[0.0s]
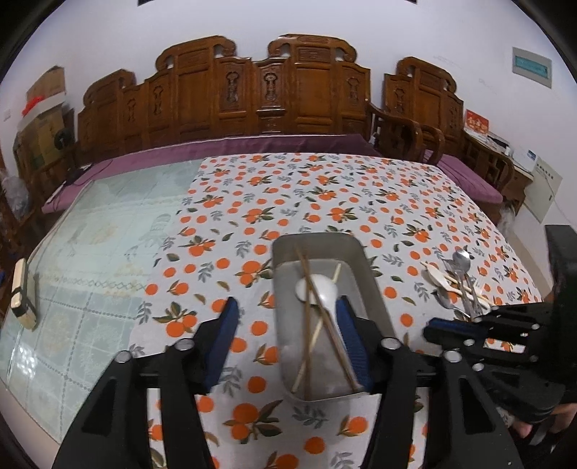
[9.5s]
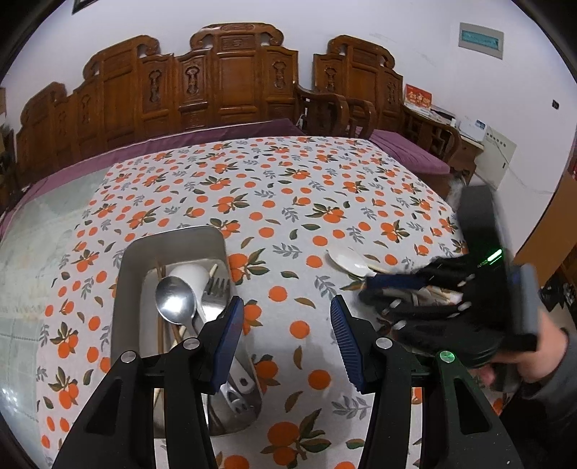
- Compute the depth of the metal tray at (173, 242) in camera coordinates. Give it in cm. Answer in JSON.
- {"result_cm": 23.7}
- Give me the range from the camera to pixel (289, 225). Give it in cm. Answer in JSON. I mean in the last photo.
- {"result_cm": 33.0}
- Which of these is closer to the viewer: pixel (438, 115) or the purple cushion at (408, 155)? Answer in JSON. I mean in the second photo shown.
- {"result": "purple cushion at (408, 155)"}
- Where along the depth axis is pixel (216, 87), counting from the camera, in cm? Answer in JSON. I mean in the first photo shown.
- {"result_cm": 99.6}
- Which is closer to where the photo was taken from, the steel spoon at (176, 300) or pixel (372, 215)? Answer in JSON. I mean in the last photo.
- {"result": "steel spoon at (176, 300)"}
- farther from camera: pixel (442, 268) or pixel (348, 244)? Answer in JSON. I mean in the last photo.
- {"result": "pixel (348, 244)"}
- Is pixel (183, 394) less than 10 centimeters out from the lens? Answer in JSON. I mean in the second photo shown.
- {"result": true}
